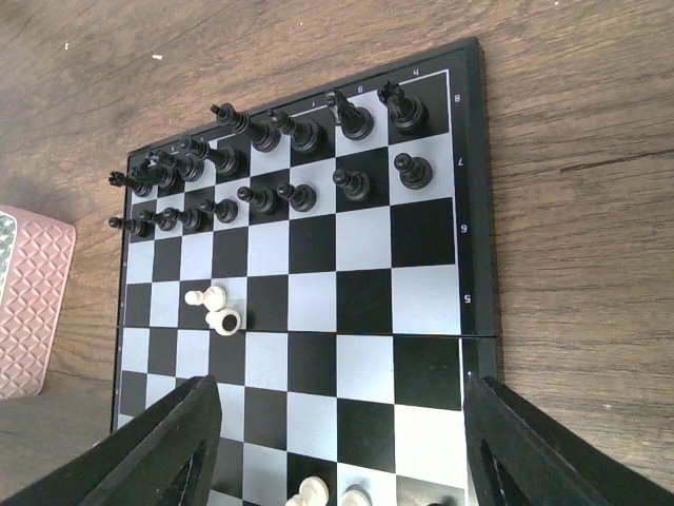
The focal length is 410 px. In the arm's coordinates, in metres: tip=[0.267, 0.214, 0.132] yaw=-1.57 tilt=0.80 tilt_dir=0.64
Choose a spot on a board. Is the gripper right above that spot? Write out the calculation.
Board: pixel (365, 305)
Where the gripper would land: (464, 366)
Error right in the image ≈ -0.047 m
Error up in the image ≈ 0.028 m
Image right, in the arm's axes = (cos(yaw), sin(yaw)) = (cos(-1.57), sin(-1.57)) = (0.001, -1.000)
Image up, in the arm's axes = (-sin(yaw), cos(yaw)) = (1.000, 0.001)
Move = error right · image right + error up · image up = -0.047 · (0.001, -1.000) + 0.028 · (1.000, 0.001) = (0.028, 0.047) m
Target = tip + move = (0.267, 0.214) + (0.028, 0.047) = (0.295, 0.261) m
Length of the move = √(0.028² + 0.047²) = 0.055 m
Lined up (within 0.02 m)? 0.055 ≥ 0.02, so no
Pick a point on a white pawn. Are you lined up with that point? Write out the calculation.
White pawn: pixel (214, 297)
Where the gripper would land: (464, 366)
Error right in the image ≈ -0.148 m
Error up in the image ≈ 0.034 m
Image right, in the arm's axes = (cos(yaw), sin(yaw)) = (cos(-1.57), sin(-1.57)) = (0.001, -1.000)
Image up, in the arm's axes = (-sin(yaw), cos(yaw)) = (1.000, 0.001)
Move = error right · image right + error up · image up = -0.148 · (0.001, -1.000) + 0.034 · (1.000, 0.001) = (0.034, 0.148) m
Target = tip + move = (0.267, 0.214) + (0.034, 0.148) = (0.301, 0.362) m
Length of the move = √(0.034² + 0.148²) = 0.152 m
Lined up (within 0.02 m)? 0.152 ≥ 0.02, so no
